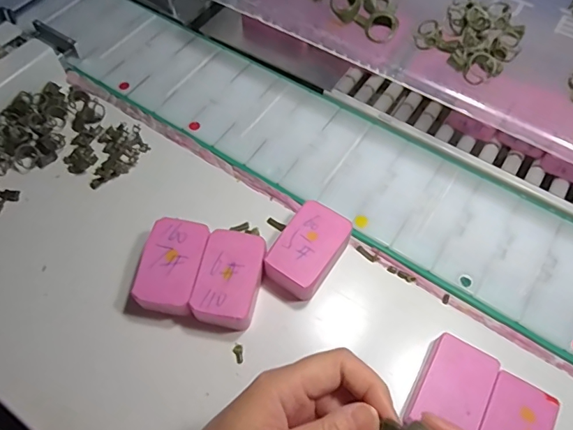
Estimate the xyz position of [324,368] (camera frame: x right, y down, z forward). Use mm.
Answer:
(20, 82, 242)

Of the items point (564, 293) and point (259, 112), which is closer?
point (564, 293)

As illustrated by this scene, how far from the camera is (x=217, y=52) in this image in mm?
502

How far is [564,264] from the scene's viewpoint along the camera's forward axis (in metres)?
0.38

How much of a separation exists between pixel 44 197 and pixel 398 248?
1.057 feet

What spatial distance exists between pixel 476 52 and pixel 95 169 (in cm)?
34.7

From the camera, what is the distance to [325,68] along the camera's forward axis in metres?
0.50

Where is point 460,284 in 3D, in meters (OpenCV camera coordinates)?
(0.142, 0.057, 0.372)

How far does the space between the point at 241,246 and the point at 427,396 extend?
0.17 metres

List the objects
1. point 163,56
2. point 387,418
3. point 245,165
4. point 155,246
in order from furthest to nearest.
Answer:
1. point 163,56
2. point 245,165
3. point 155,246
4. point 387,418

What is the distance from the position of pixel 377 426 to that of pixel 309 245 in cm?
16.2

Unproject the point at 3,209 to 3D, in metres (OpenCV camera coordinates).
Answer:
(-0.258, -0.005, 0.414)

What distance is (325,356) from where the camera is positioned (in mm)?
244

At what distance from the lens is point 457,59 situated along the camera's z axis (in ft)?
1.18

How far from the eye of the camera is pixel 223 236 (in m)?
0.37

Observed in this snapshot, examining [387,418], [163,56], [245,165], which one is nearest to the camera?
[387,418]

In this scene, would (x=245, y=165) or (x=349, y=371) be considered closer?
(x=349, y=371)

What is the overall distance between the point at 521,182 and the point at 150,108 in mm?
371

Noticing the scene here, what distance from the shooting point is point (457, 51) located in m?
0.36

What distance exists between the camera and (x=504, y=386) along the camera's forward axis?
32.2 cm

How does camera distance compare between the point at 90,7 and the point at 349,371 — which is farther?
the point at 90,7

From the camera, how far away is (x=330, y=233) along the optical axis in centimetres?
36.8

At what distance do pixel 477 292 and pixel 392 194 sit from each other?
10.9cm
